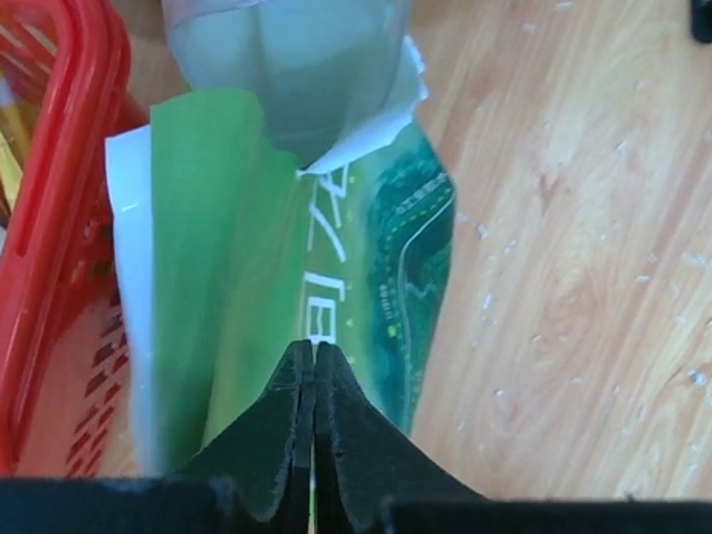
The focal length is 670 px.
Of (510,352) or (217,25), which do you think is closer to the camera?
(217,25)

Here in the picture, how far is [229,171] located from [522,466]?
34.5 cm

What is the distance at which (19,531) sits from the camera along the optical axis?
31 millimetres

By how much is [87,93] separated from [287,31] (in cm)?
5.8

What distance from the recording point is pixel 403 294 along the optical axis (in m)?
0.289

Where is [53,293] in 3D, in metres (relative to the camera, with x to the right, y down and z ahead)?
(-0.083, 0.007, 0.178)

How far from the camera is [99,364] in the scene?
0.318 metres

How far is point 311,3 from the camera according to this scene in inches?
5.39

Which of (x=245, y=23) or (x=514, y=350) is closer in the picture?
(x=245, y=23)

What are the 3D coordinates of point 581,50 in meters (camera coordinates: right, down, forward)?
(0.132, -0.128, 0.403)

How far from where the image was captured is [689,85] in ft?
1.328

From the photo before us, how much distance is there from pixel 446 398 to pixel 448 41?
0.216 m

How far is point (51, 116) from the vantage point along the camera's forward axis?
0.162 metres

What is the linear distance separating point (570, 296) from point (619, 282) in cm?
3.1

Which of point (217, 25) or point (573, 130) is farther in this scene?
point (573, 130)

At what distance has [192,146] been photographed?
0.130 metres

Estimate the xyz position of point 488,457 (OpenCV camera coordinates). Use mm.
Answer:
(82, 119, 418)

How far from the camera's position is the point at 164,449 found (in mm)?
116

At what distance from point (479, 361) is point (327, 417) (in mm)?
323

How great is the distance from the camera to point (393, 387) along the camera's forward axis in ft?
0.915

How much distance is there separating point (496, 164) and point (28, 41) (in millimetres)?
276
